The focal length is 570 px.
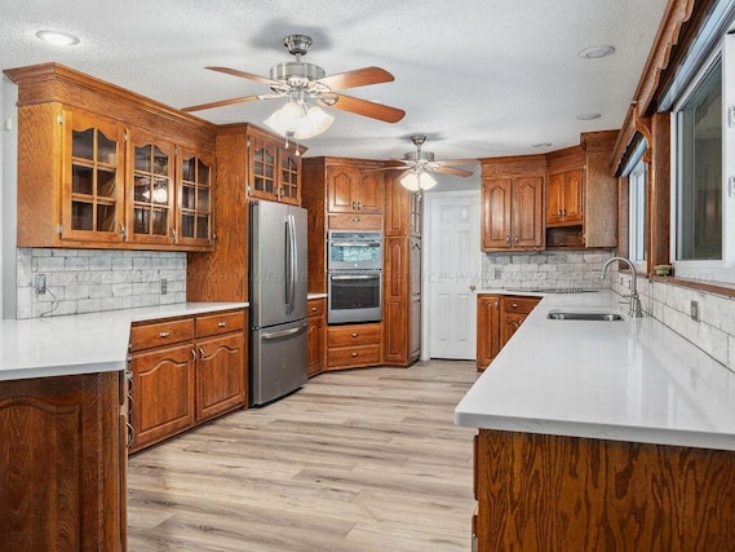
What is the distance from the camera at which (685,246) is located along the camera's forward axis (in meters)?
2.91

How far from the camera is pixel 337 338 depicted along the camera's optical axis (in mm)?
6034

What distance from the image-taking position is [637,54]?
3.01 m

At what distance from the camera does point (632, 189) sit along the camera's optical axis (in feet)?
16.8

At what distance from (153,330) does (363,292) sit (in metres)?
2.85

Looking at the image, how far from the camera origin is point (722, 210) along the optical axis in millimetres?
2153

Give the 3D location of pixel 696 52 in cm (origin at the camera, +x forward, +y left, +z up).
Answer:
(225, -131, 89)

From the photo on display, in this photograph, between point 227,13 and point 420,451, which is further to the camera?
point 420,451

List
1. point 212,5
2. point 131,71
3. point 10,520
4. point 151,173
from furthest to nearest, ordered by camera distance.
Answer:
1. point 151,173
2. point 131,71
3. point 212,5
4. point 10,520

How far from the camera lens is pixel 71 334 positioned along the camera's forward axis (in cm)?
269

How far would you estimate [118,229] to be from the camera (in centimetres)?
372

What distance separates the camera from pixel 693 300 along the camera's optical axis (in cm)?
200

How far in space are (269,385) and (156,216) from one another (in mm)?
1608

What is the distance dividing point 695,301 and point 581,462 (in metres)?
1.15

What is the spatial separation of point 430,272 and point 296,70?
169 inches

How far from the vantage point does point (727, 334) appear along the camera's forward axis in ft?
5.27

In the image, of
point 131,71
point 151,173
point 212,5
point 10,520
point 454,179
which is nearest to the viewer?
point 10,520

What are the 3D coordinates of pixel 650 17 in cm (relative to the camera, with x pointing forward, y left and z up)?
(256, -128, 117)

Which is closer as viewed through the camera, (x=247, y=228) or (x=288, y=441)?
(x=288, y=441)

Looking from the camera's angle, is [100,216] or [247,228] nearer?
[100,216]

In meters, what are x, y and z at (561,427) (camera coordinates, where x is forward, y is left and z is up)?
(1.09, -0.37, -0.29)

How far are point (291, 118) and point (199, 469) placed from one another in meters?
2.00

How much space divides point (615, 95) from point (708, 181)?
4.77ft
